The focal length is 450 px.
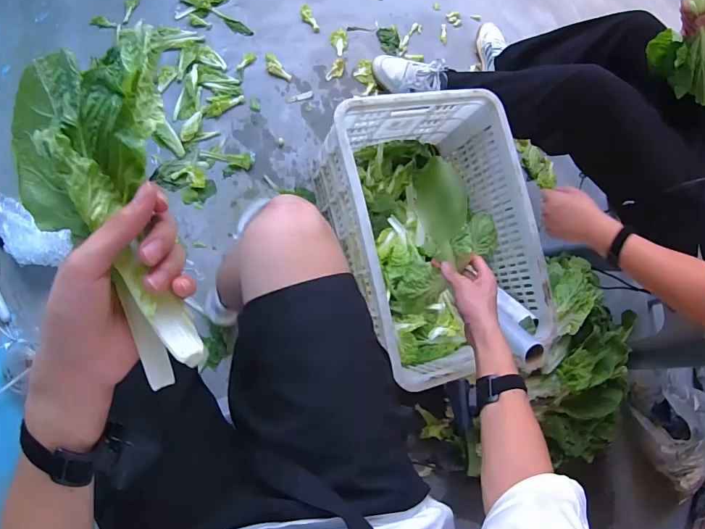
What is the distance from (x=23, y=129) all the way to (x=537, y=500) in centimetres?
52.1

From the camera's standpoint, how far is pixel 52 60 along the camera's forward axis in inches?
9.37

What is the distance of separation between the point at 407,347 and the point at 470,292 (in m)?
0.329

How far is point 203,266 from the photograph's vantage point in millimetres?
945

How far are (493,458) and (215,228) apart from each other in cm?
76.2

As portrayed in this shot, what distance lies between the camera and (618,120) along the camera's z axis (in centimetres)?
69.5

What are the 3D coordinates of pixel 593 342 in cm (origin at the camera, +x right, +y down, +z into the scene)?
(49.7, 15.8, 81.3)

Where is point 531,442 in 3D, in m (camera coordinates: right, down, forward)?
(0.203, 0.197, 0.441)

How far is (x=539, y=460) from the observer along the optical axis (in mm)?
423

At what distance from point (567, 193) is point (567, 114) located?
0.697 feet

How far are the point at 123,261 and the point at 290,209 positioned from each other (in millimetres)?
217

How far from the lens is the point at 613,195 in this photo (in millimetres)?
782

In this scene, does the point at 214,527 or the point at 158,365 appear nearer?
the point at 158,365

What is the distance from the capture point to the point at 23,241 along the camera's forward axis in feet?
2.575

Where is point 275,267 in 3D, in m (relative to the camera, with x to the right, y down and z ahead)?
(-0.073, 0.003, 0.424)

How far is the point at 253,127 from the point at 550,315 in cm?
78.0

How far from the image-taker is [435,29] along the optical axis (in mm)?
1166

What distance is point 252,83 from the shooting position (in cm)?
101.9

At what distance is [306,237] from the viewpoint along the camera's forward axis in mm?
435
